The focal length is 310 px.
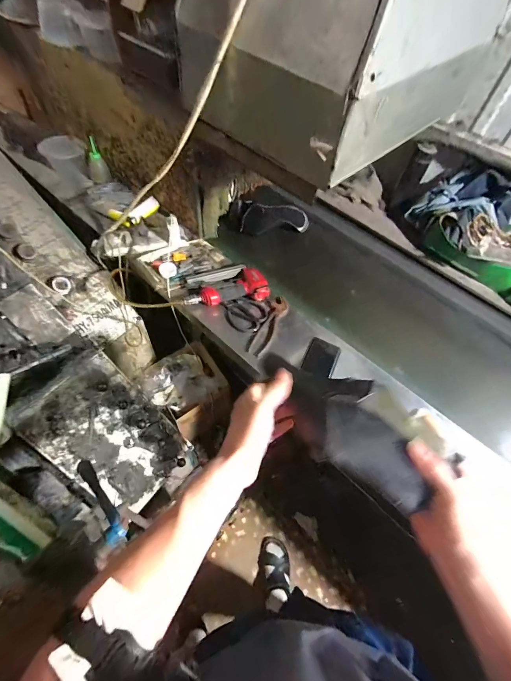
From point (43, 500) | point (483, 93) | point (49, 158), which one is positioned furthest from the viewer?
point (49, 158)

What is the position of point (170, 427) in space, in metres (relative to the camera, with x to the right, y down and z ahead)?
(-0.220, 0.225, 0.810)

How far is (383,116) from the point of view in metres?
0.564

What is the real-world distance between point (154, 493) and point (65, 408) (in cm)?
29.9

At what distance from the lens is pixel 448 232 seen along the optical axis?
38.48 inches

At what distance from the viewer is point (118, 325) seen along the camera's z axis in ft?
3.251

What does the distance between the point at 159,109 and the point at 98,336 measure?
63.5 centimetres

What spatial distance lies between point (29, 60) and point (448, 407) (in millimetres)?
1719

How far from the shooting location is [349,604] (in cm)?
116.0

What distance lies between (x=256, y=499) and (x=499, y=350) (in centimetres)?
107.2

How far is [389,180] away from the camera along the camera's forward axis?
3.637 feet

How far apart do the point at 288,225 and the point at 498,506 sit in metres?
0.948

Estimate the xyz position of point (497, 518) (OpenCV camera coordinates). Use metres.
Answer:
(0.499, 0.368, 0.645)

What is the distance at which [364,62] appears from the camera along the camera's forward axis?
0.426m

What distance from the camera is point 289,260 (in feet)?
3.620

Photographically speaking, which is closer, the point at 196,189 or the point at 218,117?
the point at 218,117

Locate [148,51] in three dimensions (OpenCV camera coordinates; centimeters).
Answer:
(-22.9, -61.9, 66.3)

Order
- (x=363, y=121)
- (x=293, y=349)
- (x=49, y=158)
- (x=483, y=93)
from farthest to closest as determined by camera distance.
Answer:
(x=49, y=158), (x=483, y=93), (x=293, y=349), (x=363, y=121)

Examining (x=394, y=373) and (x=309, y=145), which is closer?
(x=309, y=145)

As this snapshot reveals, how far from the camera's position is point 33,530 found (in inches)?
19.10

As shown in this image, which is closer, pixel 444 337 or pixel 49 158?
pixel 444 337

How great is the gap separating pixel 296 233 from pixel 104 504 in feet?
3.137

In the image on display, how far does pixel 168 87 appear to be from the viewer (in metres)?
0.677
